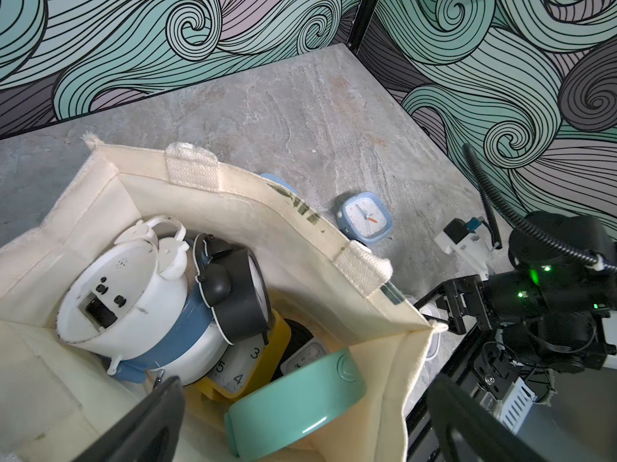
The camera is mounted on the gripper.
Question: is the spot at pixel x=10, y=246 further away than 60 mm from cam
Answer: Yes

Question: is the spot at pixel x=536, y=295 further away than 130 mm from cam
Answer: Yes

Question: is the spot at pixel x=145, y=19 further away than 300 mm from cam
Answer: Yes

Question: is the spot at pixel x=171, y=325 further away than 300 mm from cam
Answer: No

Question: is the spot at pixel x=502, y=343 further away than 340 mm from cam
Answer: Yes

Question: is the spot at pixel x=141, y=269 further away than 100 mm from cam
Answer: Yes

